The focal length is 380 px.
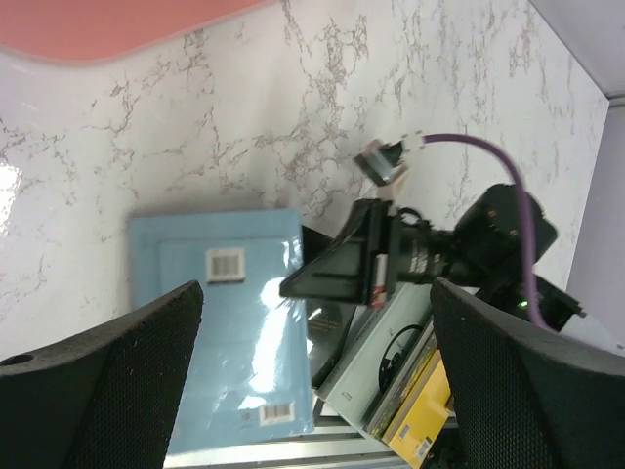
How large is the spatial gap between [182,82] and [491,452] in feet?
1.201

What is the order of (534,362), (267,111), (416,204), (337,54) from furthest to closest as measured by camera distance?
1. (416,204)
2. (337,54)
3. (267,111)
4. (534,362)

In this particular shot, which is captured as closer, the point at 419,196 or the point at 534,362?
the point at 534,362

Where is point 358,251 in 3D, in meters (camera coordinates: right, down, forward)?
(0.038, 0.014, 0.353)

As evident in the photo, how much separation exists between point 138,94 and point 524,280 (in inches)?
14.34

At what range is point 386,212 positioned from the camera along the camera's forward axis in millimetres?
351

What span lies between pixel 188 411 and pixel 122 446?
0.277 m

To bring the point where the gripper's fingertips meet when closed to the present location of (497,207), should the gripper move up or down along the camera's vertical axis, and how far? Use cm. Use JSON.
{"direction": "up", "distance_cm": 4.2}

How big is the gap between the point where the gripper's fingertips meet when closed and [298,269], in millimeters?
214

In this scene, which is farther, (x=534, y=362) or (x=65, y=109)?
(x=65, y=109)

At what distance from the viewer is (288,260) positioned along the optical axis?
359 millimetres

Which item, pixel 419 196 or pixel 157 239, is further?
pixel 419 196

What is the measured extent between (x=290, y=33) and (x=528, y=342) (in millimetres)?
410

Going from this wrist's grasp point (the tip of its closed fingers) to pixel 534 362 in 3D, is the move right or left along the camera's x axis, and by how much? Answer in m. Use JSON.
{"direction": "right", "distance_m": 0.045}

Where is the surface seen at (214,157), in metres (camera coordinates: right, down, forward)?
(-0.102, -0.077, 0.376)

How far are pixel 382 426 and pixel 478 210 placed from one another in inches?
11.88

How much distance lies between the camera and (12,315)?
0.988 ft

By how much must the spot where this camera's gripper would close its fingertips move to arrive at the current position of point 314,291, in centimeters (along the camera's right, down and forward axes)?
(-0.1, 3.3, 20.8)

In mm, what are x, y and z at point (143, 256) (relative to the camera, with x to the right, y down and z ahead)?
(-151, 18, 330)

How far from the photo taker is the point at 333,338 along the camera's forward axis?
455 mm

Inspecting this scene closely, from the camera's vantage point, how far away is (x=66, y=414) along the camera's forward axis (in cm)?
7.0

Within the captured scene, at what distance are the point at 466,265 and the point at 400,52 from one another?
0.996ft

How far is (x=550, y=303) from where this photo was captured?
34.1cm

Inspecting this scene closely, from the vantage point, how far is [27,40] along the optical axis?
0.882ft

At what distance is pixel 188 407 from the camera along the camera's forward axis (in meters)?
0.335

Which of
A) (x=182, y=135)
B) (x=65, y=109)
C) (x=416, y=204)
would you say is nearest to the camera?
(x=65, y=109)

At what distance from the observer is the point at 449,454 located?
60.8 centimetres
